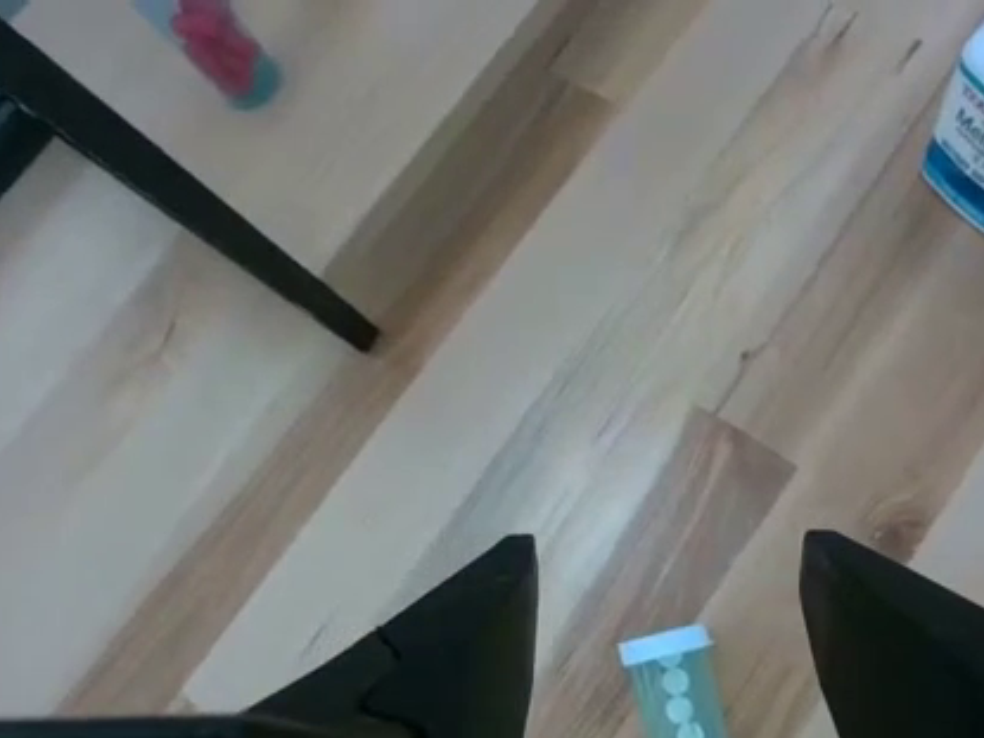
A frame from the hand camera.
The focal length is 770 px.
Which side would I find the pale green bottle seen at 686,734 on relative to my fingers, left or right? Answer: Right.
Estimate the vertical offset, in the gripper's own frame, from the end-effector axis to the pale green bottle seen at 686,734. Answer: Down 3.8 in.
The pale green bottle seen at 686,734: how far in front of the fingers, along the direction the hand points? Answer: 3.0 in.
